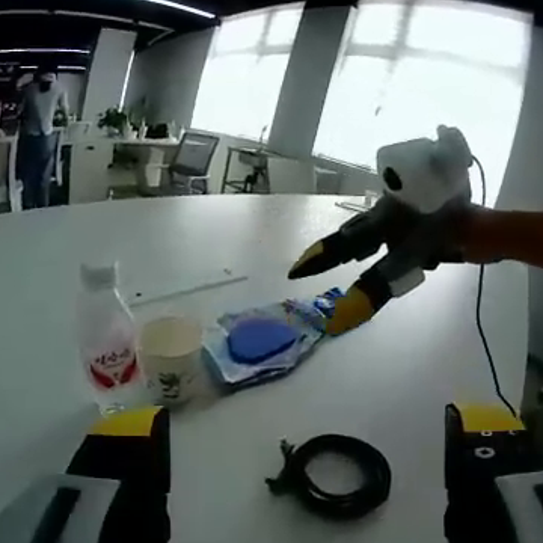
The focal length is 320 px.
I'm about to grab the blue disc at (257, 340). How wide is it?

9.4 cm

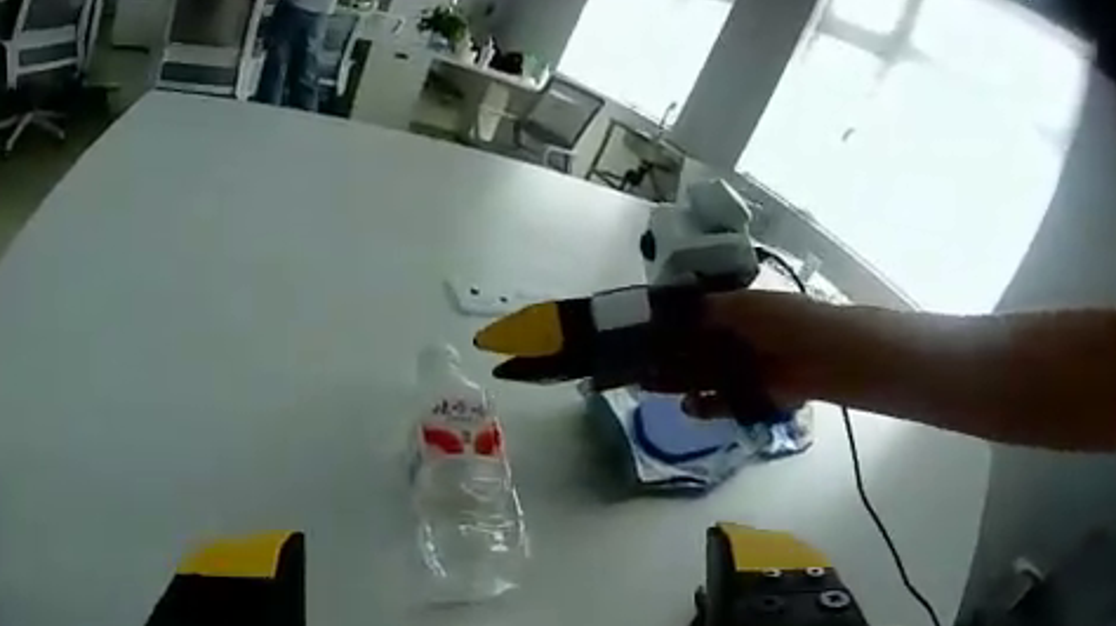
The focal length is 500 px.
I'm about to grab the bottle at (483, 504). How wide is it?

5.5 cm

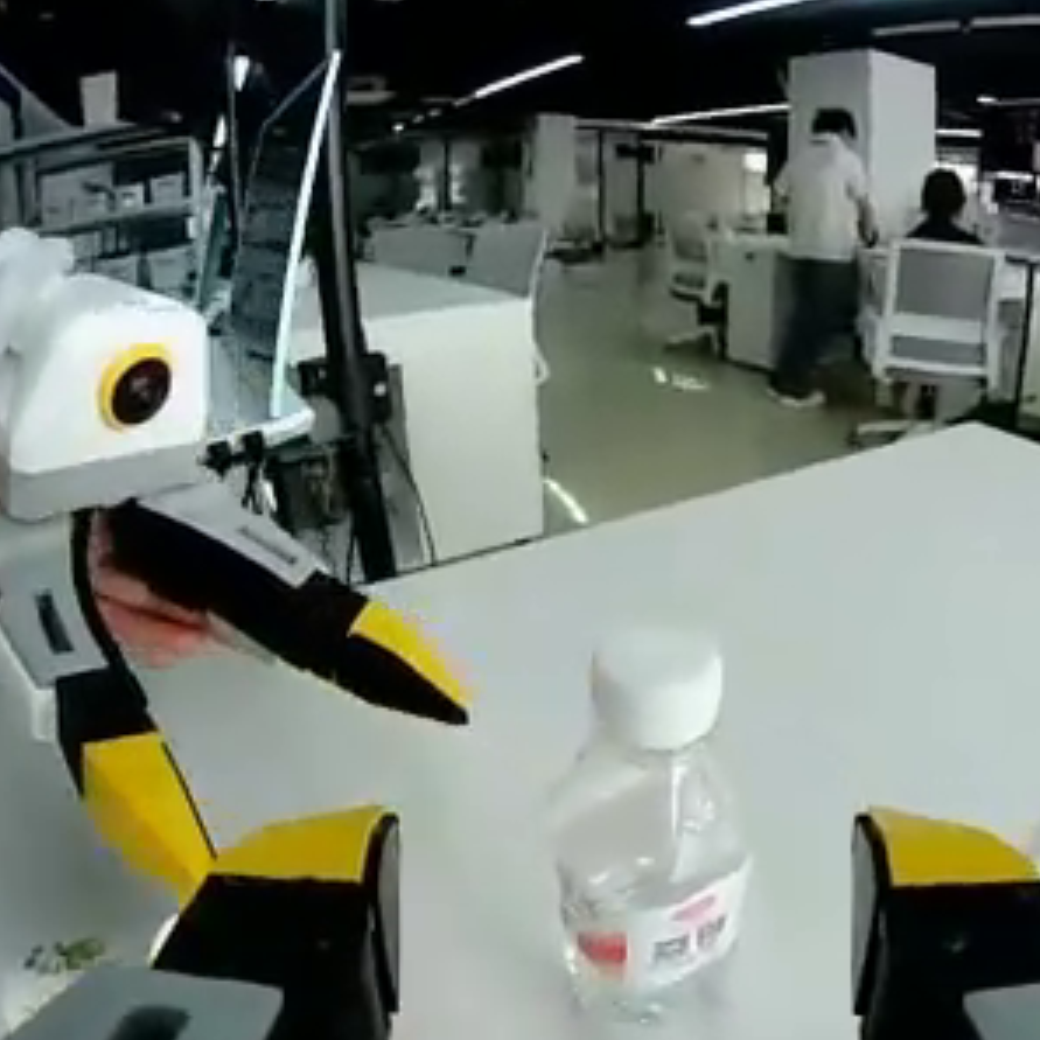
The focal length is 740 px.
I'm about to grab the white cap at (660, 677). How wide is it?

3.0 cm

